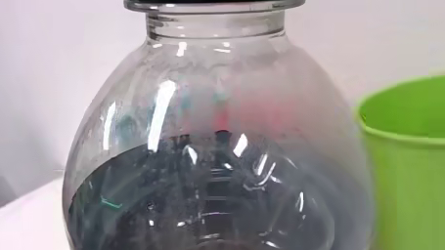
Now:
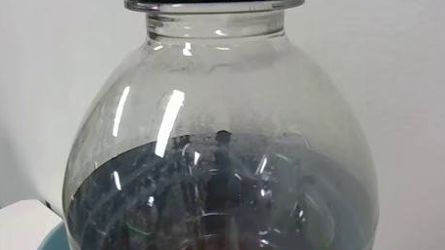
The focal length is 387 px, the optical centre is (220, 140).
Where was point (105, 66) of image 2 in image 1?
[124, 32]
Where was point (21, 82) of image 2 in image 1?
[52, 73]
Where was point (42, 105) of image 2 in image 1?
[72, 84]
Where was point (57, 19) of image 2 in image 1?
[85, 10]
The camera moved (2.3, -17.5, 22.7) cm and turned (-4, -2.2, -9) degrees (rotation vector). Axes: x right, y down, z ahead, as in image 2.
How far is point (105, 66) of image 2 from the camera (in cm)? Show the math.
In image 1: (124, 32)
Lens distortion: small
With the camera's turn undone = (124, 32) rotated by (4, 2.2, 9) degrees = (158, -10)
Disparity in y = -10 − 66 = -76 px
Pixels from centre = -10 − 140 = -150 px
Depth = (focal length × move down − pixels from centre × move ahead) ÷ disparity = (387 × (-17.5) − (-150) × 22.7) ÷ (-76) = (-6772.5 − (-3405)) ÷ (-76) = -3367.5 ÷ (-76) = 44.3 cm
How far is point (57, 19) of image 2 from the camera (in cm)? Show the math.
In image 1: (85, 10)
Lens distortion: small
With the camera's turn undone = (85, 10) rotated by (4, 2.2, 9) degrees = (122, -38)
Disparity in x = 122 − 57 = 65 px
Pixels from centre = 122 − 220 = -98 px
Depth = (focal length × move right − pixels from centre × move ahead) ÷ disparity = (387 × 2.3 − (-98) × 22.7) ÷ 65 = (890.1 − (-2224.6)) ÷ 65 = 3114.7 ÷ 65 = 47.9 cm
